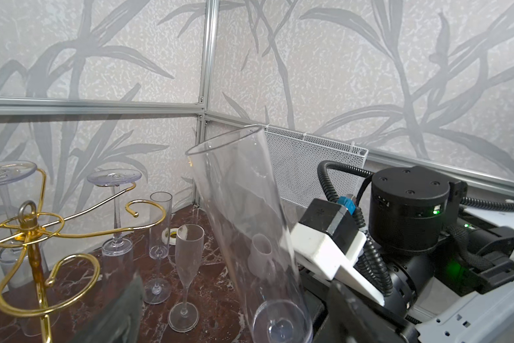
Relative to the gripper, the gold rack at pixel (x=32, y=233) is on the left.
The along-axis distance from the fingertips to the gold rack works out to 10.6 cm.
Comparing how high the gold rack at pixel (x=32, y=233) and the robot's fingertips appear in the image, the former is higher.
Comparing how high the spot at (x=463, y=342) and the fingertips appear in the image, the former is lower.
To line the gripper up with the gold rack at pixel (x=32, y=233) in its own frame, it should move 20.0 cm to the left and 6.4 cm down.
